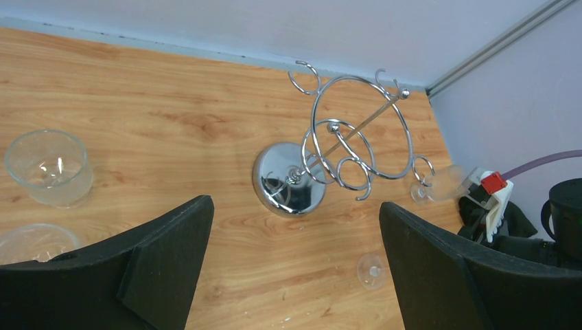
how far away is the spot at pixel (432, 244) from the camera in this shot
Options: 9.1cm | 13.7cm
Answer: 9.1cm
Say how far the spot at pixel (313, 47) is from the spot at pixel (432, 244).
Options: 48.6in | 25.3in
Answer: 25.3in
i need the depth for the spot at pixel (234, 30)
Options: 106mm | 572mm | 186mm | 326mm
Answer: 572mm
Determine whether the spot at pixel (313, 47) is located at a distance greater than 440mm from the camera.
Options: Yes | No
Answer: Yes
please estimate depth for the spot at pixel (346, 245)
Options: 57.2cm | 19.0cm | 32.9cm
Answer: 57.2cm
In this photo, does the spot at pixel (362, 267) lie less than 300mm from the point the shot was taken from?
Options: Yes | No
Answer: No
